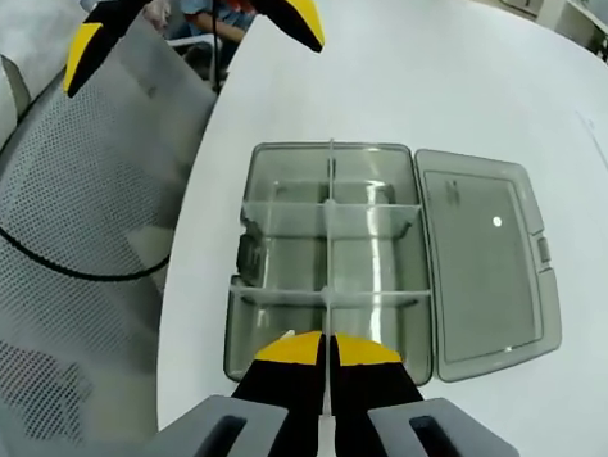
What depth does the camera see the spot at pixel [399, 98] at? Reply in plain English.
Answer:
Its depth is about 262 mm.
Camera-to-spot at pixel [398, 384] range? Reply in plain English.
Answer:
I'd estimate 69 mm.
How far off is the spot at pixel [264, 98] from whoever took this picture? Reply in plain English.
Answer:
Its depth is about 279 mm.
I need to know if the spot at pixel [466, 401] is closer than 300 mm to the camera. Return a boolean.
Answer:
True
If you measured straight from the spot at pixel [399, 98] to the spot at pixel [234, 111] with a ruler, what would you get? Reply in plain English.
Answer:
Approximately 185 mm.
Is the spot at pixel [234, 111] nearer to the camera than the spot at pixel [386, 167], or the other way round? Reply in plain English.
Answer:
The spot at pixel [386, 167], I think.
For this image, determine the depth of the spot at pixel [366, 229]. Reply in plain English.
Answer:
It's about 190 mm away.
